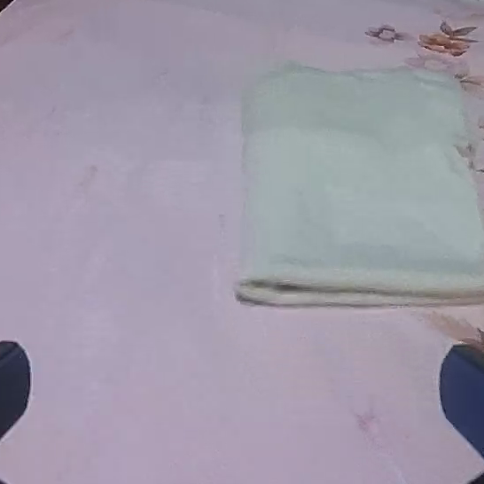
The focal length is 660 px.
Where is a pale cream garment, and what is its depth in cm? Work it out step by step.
Location: (366, 189)
Edge pixels: (243, 184), (476, 187)
Size in pixels = sqrt((476 - 243)**2 + (187 - 184)**2) = 233 px
Real size ~ 18.3 cm
Depth = focal length * real size / size in pixels = 660 * 18.3 / 233 = 51.8 cm
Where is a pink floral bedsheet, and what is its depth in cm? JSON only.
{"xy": [96, 160], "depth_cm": 57.8}
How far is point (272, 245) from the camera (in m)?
0.45
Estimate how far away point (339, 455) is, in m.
0.36
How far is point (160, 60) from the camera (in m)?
0.72
